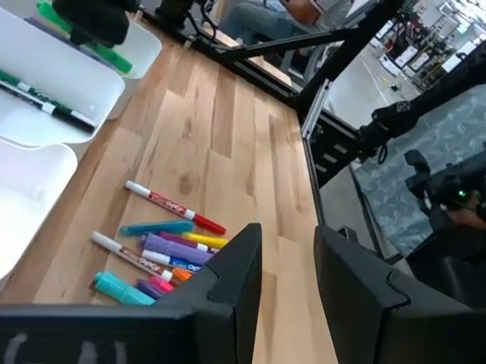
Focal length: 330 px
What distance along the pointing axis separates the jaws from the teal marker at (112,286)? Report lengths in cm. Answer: Roughly 15.1 cm.
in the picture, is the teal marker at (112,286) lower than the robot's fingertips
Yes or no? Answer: Yes.
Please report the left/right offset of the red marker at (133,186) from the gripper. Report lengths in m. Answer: Left: 0.166 m.
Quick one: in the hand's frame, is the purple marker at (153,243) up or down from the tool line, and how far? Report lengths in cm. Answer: Down: 12.3 cm.
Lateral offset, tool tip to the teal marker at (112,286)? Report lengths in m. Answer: Left: 0.149 m.
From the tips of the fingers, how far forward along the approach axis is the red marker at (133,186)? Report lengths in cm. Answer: Roughly 26.6 cm.
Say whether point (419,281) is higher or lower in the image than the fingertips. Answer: Lower.
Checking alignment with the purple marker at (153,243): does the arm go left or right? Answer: Left.
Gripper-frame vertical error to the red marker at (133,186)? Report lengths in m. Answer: Down: 0.079 m.
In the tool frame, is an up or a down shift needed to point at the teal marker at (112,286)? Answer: Down.
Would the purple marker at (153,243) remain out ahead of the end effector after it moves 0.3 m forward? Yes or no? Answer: No.
